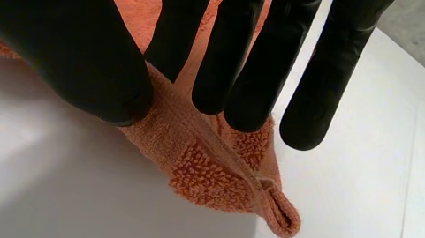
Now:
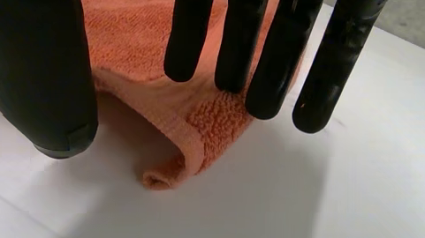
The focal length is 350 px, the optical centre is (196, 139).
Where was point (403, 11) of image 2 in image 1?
[418, 30]
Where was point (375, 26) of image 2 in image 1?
[389, 37]
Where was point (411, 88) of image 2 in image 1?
[397, 98]
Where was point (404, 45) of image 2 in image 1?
[409, 61]
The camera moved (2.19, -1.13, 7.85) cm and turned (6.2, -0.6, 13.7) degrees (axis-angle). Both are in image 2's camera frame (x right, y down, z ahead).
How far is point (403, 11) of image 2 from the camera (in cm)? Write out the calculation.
Match in image 1: (418, 30)
Lens distortion: small
With the camera's turn undone = (418, 30) rotated by (-6.2, 0.6, -13.7) degrees = (388, 22)
Disparity in x = 388 - 403 = -15 px
Pixels from centre = 388 - 196 = 192 px
Depth = (focal length * move right - pixels from centre * move ahead) / disparity = (350 * 2.19 - 192 * 7.85) / (-15) = (766.5 - 1507.2) / (-15) = -740.7 / (-15) = 49.4 cm
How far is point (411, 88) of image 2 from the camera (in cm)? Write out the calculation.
Match in image 1: (397, 98)
Lens distortion: small
With the camera's turn undone = (397, 98) rotated by (-6.2, 0.6, -13.7) degrees = (388, 89)
Disparity in x = 388 - 411 = -23 px
Pixels from centre = 388 - 196 = 192 px
Depth = (focal length * move right - pixels from centre * move ahead) / disparity = (350 * 2.19 - 192 * 7.85) / (-23) = (766.5 - 1507.2) / (-23) = -740.7 / (-23) = 32.2 cm
